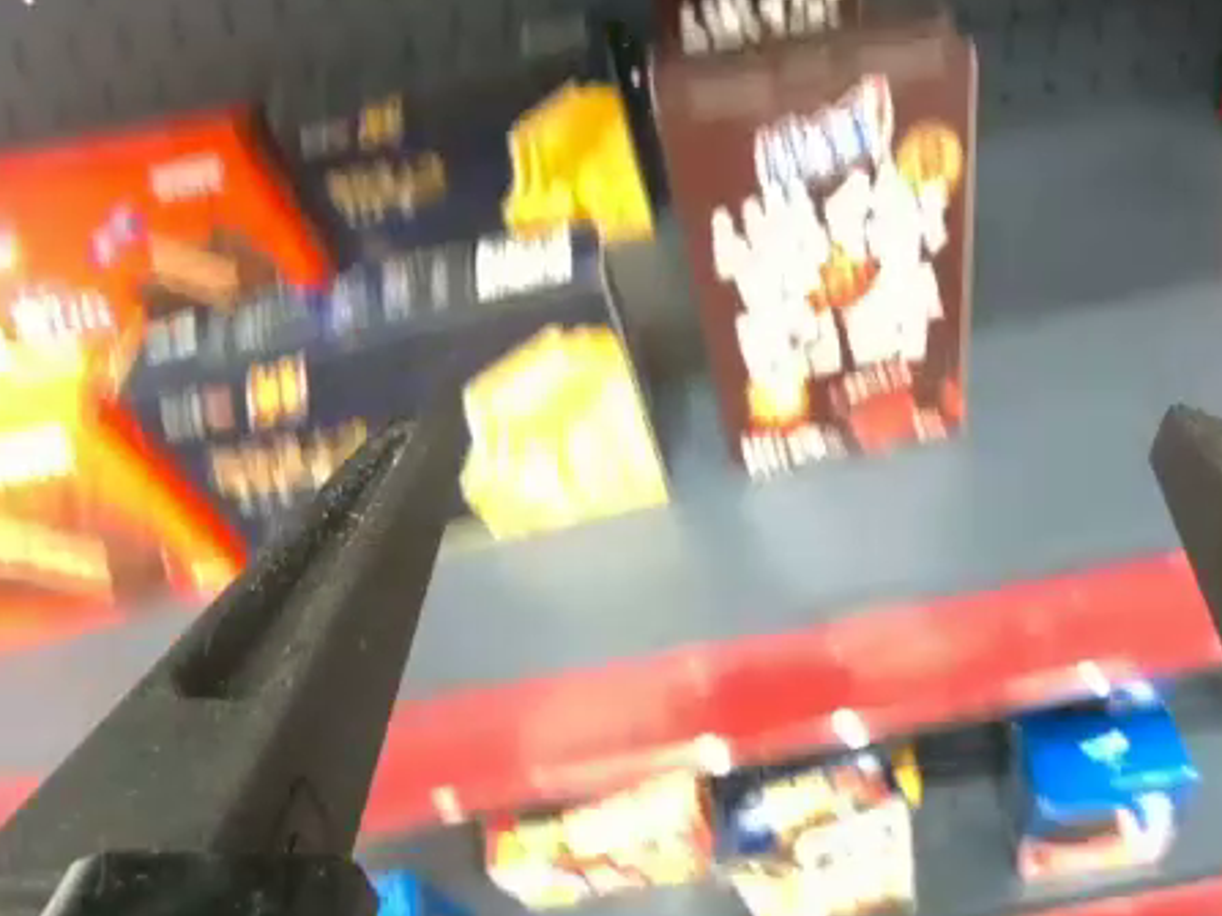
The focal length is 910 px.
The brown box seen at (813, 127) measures 0.090 m across.
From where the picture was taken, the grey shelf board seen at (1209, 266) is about 0.396 m away.
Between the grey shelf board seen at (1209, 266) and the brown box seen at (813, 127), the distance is 0.234 m.
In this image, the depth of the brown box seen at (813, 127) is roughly 0.254 m.
